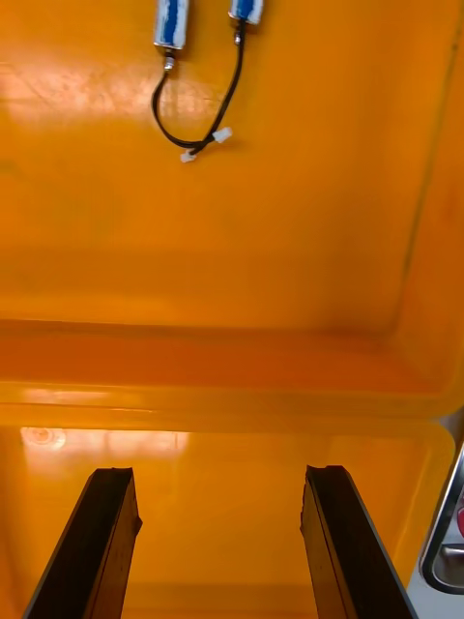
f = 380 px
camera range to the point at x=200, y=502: 0.315 m
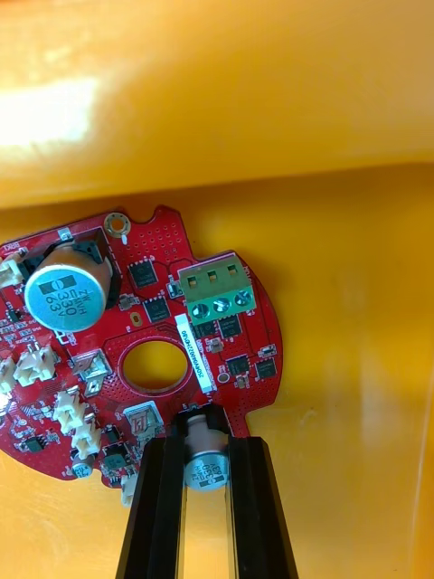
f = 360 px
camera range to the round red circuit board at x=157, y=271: 0.097 m
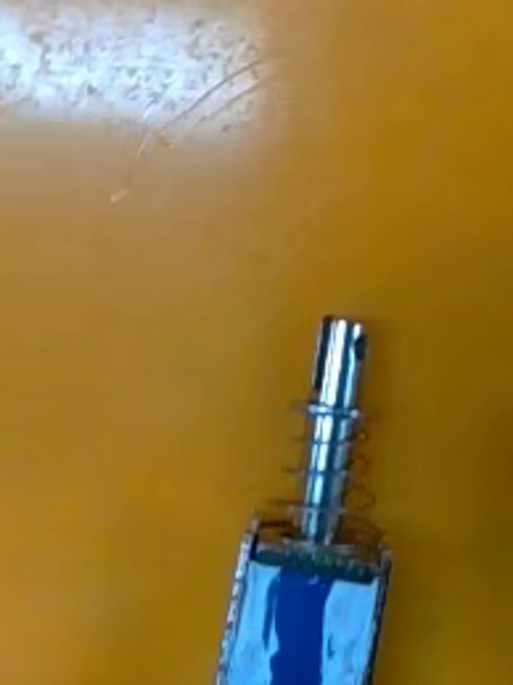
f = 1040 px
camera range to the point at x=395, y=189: 0.112 m
